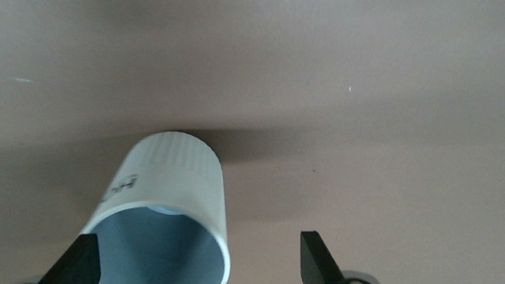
Estimate how much forward motion is left before the fingertips draw even with the cup located at x=189, y=271.
About 4.4 cm.
gripper has to go left to reach the cup located at x=189, y=271?
Yes.
For pointing straight at the cup located at x=189, y=271, is the needed shift up or down in the camera frame?
Down.
